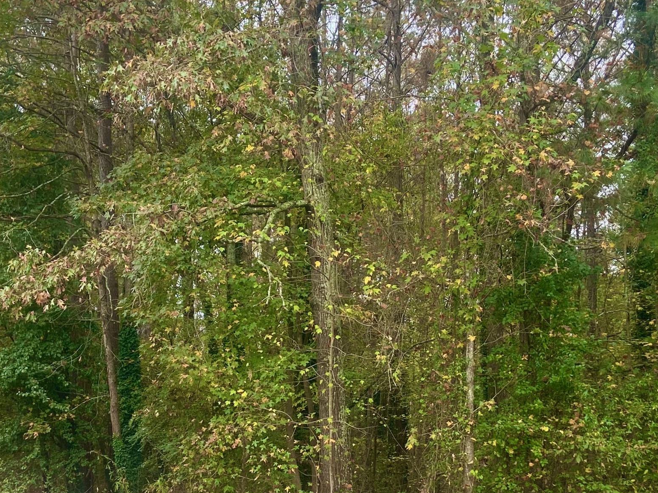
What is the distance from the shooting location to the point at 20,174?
1852 centimetres

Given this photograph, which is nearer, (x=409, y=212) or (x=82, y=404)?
(x=409, y=212)

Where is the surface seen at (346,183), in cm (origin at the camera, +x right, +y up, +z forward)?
(30, 101, 1379)

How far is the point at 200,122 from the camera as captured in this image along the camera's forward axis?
15.2 m

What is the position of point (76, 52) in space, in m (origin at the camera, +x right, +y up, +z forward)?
(-4.79, 3.65, 16.27)

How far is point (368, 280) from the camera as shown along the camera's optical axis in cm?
1142

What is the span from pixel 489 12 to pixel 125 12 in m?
6.47

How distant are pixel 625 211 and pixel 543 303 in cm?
182

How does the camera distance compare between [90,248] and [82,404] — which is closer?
[90,248]

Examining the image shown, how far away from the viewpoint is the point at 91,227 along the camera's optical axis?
16.0 m

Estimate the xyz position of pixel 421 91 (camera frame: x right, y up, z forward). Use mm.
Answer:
(1526, 2502, 13793)

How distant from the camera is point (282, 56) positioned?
41.5 feet

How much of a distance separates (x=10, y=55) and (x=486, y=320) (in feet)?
36.1

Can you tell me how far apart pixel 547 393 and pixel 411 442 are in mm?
2284

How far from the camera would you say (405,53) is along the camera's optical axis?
1715cm

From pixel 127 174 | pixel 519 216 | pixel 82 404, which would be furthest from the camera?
pixel 82 404

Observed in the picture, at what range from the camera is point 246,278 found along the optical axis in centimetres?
1278

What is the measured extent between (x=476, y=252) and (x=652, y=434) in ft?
11.6

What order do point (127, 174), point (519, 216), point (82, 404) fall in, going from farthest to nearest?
point (82, 404), point (127, 174), point (519, 216)

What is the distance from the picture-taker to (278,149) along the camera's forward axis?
42.6 ft

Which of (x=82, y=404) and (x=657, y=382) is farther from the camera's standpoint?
(x=82, y=404)

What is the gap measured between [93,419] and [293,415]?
26.2 feet

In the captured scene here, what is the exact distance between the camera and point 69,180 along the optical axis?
61.2ft
